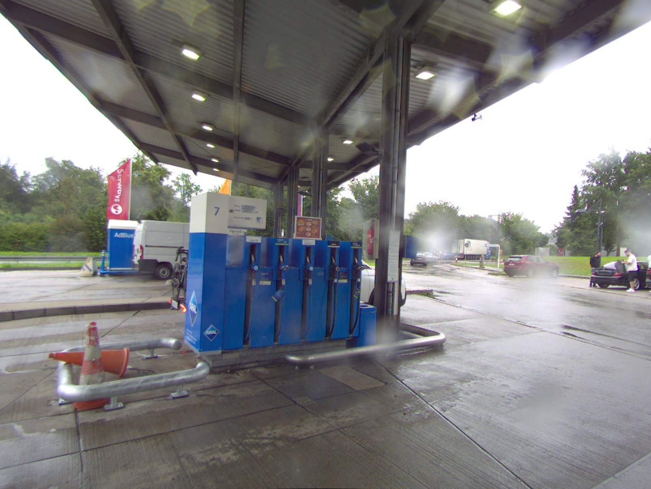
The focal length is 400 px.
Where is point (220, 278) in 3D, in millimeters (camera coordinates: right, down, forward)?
(-1233, 386, 4685)

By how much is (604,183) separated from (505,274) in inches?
1376

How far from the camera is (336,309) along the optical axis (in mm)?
5620

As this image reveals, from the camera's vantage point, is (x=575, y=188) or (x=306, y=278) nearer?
(x=306, y=278)

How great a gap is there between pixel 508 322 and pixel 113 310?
8144mm

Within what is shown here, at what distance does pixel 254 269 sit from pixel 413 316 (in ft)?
15.7

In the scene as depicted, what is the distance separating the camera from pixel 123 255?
1873cm

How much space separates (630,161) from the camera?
47641 millimetres

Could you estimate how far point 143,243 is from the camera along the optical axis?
54.7 ft

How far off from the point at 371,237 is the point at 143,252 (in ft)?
43.7

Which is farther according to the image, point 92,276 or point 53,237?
point 53,237

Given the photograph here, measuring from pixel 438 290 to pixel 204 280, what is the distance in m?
10.9

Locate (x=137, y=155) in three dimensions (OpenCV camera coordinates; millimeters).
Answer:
(-20262, -9159, 42969)

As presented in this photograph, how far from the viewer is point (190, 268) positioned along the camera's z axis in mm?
4683

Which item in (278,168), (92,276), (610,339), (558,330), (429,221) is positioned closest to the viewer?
(610,339)

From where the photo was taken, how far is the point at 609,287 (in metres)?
19.4

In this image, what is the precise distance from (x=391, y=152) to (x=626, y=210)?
162ft

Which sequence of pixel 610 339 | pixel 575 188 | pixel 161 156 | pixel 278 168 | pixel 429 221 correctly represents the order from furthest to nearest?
pixel 429 221
pixel 575 188
pixel 161 156
pixel 278 168
pixel 610 339

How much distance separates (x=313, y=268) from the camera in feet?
17.8

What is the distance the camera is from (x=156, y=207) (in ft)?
136

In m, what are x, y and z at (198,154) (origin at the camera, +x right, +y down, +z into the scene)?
(-6.62, -4.51, 20.80)

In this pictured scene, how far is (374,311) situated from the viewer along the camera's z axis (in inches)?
253

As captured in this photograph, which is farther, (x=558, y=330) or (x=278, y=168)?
(x=278, y=168)
